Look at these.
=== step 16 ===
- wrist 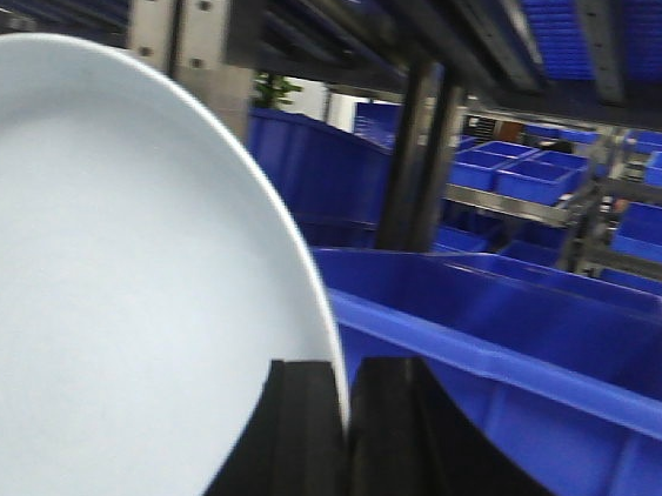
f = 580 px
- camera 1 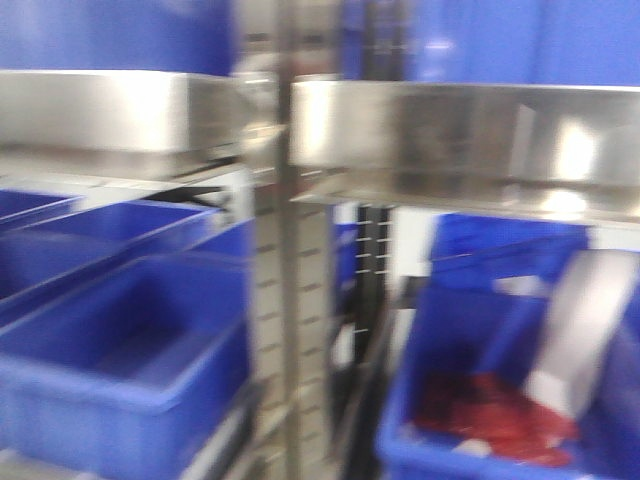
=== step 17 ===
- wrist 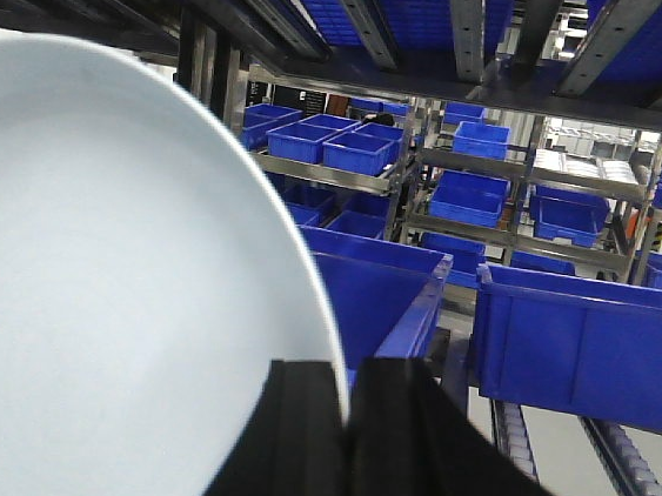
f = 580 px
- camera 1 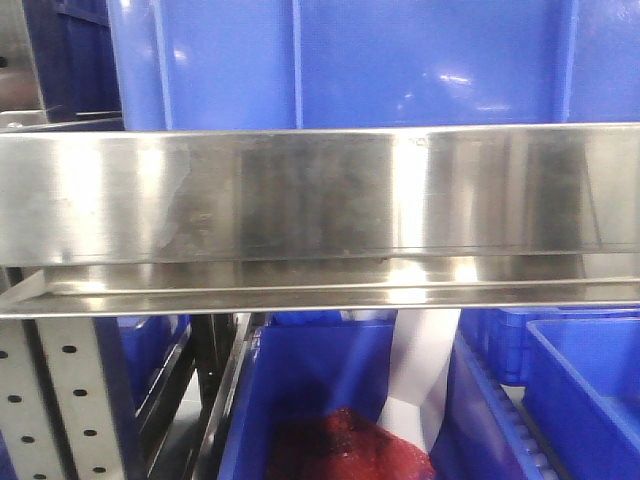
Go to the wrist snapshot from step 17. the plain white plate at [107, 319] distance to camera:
17.1 cm
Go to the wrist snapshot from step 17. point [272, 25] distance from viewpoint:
94.1 cm
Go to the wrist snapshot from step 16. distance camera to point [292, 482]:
8.0 cm
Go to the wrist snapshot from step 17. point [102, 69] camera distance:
15.1 cm
